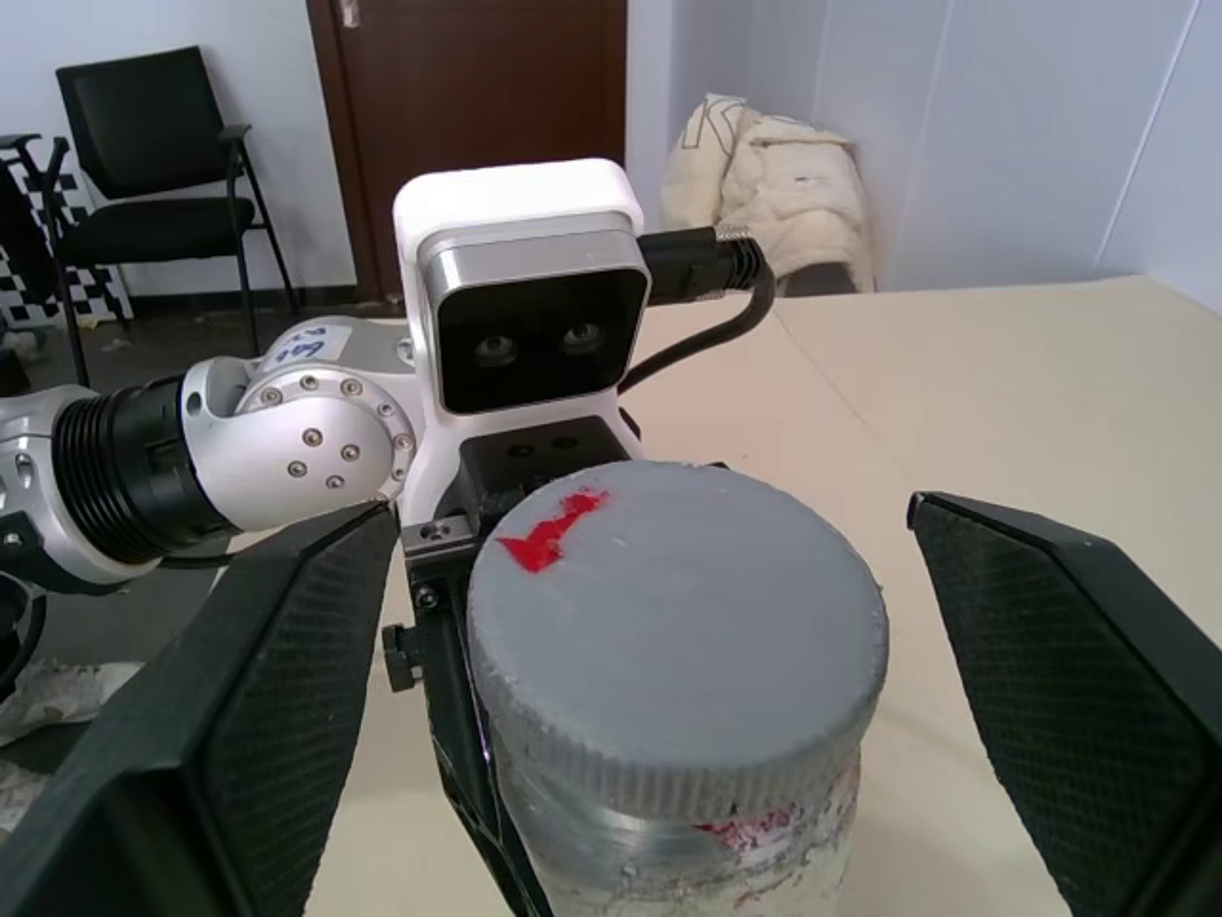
- How wide is the grey ribbed lid, for grasping purposes? Give it in m. Format: JSON
- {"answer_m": 0.044}
- The grey ribbed lid — depth? Give it in m. Format: JSON
- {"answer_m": 0.075}
